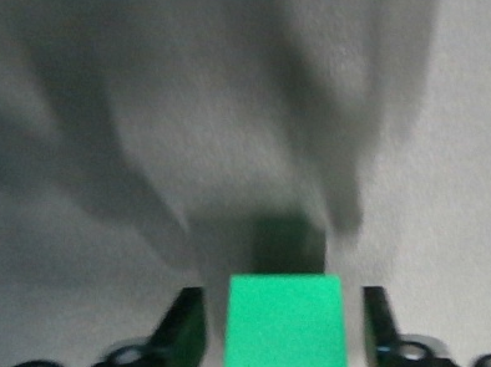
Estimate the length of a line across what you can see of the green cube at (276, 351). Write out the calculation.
Physical span ≈ 3.0 cm
Endpoints: (226, 351), (345, 351)
Apparent span = 345 - 226 = 119 px
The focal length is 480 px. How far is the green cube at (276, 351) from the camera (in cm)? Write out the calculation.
Depth = focal length × physical span / apparent span = 480 × 3.0 / 119 = 12.1 cm
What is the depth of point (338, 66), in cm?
12.1
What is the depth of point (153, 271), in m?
0.162
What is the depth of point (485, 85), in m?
0.128
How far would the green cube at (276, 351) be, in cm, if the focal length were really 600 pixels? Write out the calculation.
Depth = focal length × physical span / apparent span = 600 × 3.0 / 119 = 15.1 cm
